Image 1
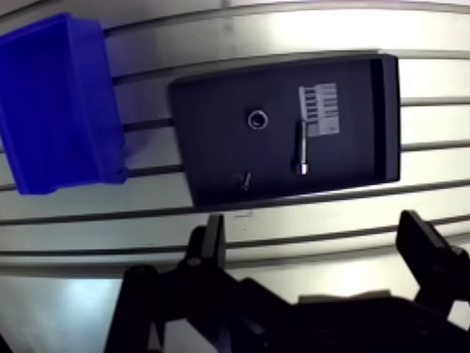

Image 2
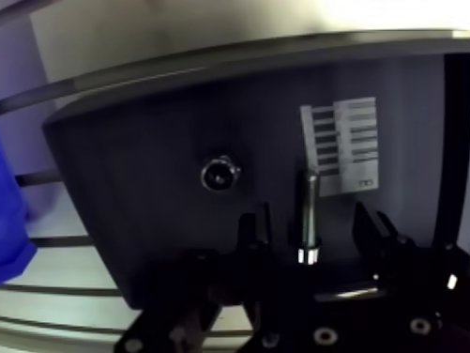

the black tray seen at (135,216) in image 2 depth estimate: 19.7 cm.
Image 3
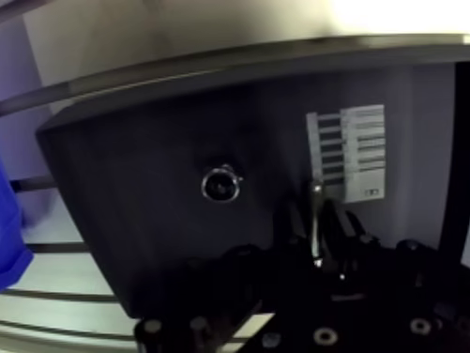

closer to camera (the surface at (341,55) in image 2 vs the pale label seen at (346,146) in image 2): The surface at (341,55) in image 2.
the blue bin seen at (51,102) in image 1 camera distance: 34.5 cm.
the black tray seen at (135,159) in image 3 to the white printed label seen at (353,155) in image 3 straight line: 10.4 cm.
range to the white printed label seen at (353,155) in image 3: 16.1 cm.
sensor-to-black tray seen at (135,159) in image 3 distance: 17.1 cm.
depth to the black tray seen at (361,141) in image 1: 34.5 cm.
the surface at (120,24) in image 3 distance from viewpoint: 14.6 cm.
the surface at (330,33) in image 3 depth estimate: 14.1 cm.
